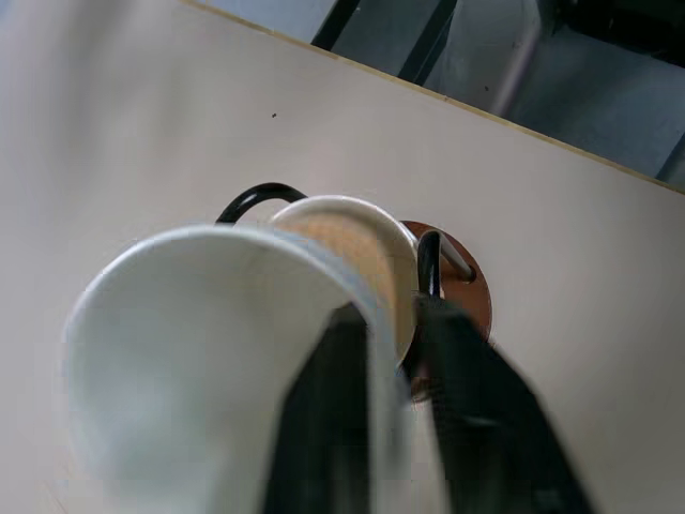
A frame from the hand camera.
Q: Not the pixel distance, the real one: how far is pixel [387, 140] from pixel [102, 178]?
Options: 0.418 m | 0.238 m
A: 0.238 m
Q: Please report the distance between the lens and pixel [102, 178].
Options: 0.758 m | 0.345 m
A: 0.345 m
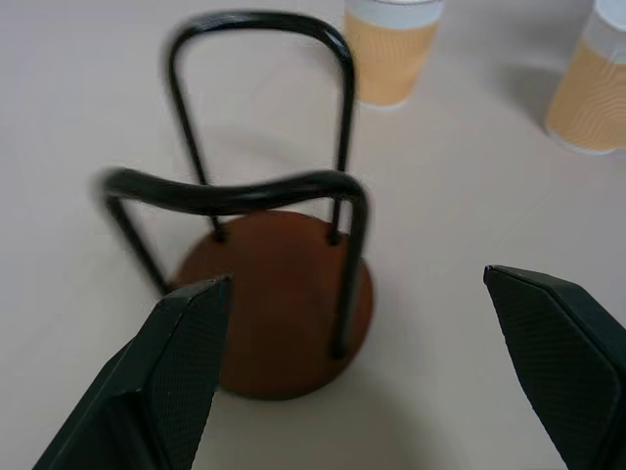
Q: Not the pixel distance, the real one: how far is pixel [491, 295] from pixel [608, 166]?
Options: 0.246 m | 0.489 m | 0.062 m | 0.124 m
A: 0.246 m
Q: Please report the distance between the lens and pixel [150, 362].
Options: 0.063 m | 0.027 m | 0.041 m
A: 0.063 m
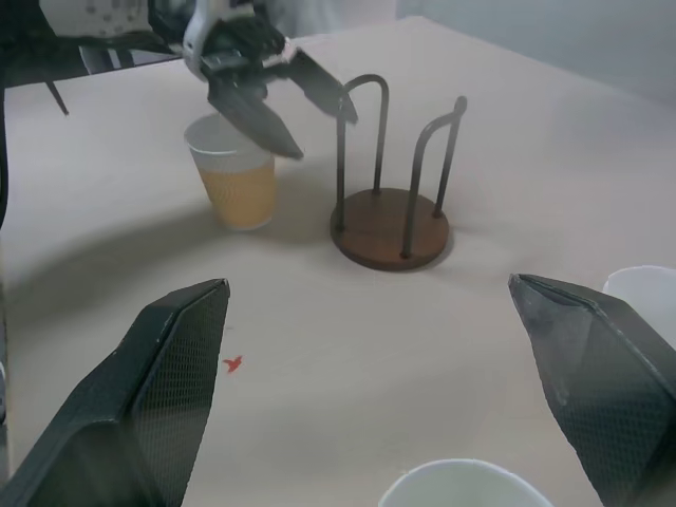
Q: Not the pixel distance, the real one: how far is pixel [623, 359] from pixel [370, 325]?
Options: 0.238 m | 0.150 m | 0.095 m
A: 0.238 m
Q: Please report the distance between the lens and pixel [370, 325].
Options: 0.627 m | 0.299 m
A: 0.299 m
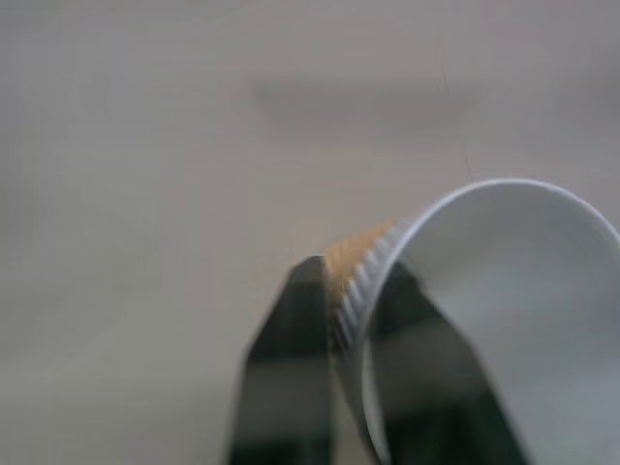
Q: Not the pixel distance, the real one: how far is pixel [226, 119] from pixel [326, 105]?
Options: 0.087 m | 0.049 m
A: 0.049 m
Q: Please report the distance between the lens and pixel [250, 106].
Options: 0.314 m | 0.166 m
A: 0.166 m
